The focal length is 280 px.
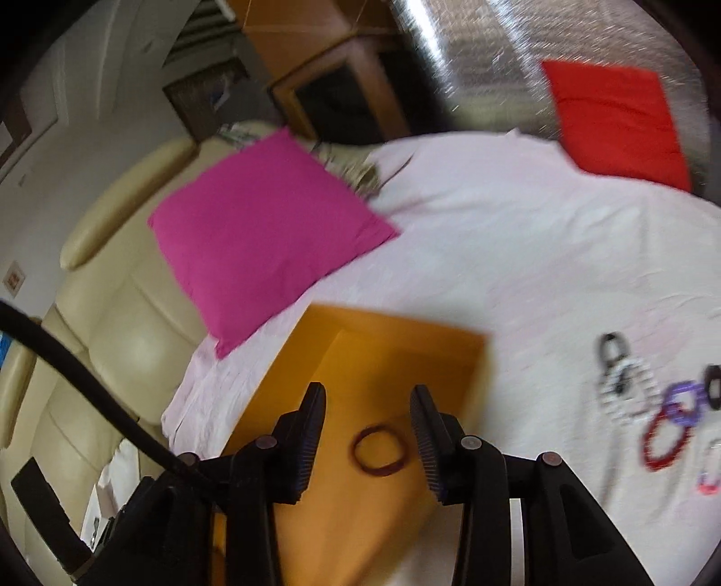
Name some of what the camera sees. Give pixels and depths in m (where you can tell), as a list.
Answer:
- open orange box (397, 355): 0.292 m
- dark red bracelet (380, 450)
- red cushion (616, 117)
- magenta cushion (265, 229): 0.428 m
- black cable (81, 378)

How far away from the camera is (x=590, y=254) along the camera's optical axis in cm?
26.6

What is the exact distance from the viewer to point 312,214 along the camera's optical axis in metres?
0.448

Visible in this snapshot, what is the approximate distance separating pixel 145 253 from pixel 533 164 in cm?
85.4

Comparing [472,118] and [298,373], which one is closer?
[298,373]

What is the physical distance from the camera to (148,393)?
17.71 inches

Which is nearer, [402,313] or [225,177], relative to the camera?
[402,313]

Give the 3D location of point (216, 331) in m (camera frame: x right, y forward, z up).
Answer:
(-0.257, 0.435, -0.025)

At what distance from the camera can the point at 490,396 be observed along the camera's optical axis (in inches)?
8.94

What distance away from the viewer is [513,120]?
0.635m

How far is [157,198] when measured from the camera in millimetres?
543

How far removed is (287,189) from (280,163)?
76 mm

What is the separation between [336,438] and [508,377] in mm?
178

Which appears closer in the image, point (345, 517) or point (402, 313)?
point (345, 517)

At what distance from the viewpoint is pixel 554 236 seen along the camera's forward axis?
0.315 metres

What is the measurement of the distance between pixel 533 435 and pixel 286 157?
58.9cm

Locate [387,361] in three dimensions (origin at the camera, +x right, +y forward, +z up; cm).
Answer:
(2.5, 29.3, -4.7)

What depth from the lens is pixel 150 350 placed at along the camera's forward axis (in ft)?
1.482
